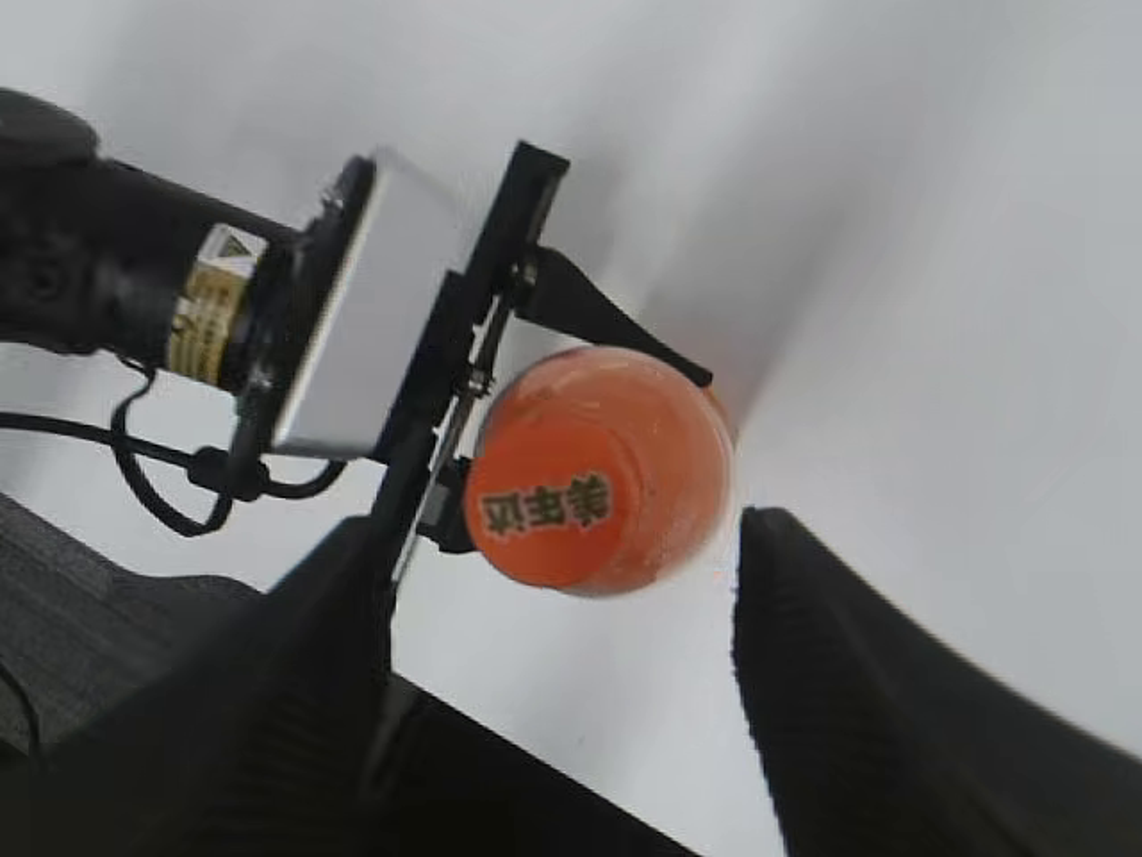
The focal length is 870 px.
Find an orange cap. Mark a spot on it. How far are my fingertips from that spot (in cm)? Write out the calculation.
Where the fingertips would meet: pixel (566, 579), depth ~ 12.1 cm
Orange cap: pixel (554, 495), depth ~ 14.3 cm
Ahead = object depth - fingertip depth = 14.3 - 12.1 = 2.2 cm
Right of the fingertips ~ -0.2 cm
Down from the fingertips ~ -0.9 cm
Distance = sqrt(ahead**2 + right**2 + down**2) = sqrt(2.2**2 + (-0.2)**2 + (-0.9)**2) = 2.4 cm
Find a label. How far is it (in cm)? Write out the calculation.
Location: (232, 250)
Edges: (185, 376), (238, 230)
Apparent size = sqrt((238 - 185)**2 + (376 - 230)**2) = 155 px
True size ~ 4.6 cm
Distance = focal length * true size / apparent size = 870 * 4.6 / 155 = 25.8 cm
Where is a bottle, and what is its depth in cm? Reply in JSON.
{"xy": [604, 456], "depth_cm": 14.5}
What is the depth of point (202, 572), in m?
0.415
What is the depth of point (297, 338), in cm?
19.6
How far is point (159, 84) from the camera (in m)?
0.417
